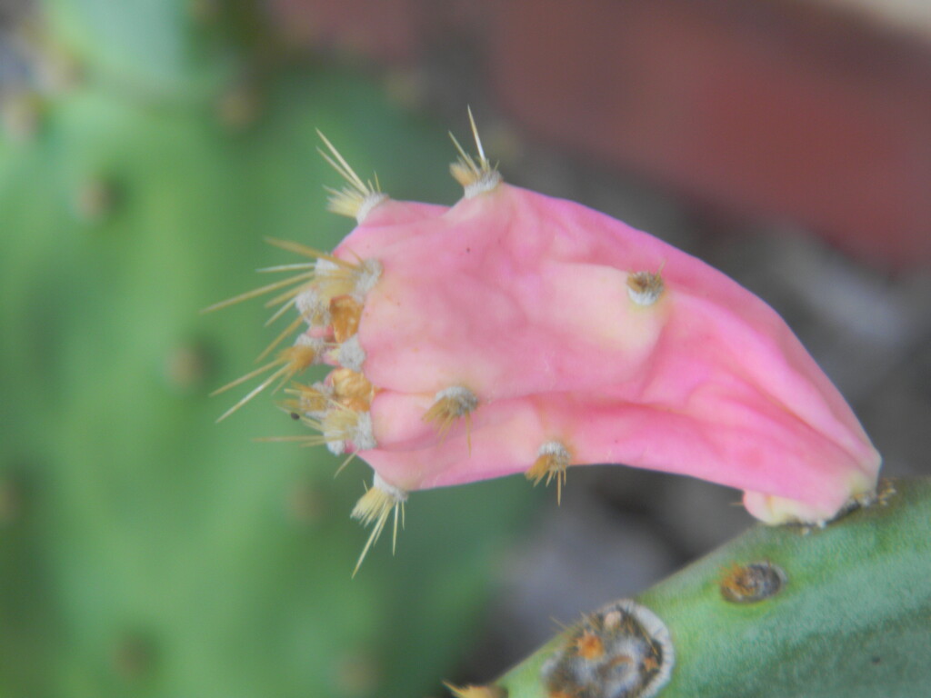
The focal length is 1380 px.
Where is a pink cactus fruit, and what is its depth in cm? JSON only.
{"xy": [548, 356], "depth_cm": 10.7}
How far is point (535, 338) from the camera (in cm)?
10.7
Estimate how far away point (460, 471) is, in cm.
11.2
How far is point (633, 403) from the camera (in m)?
0.115
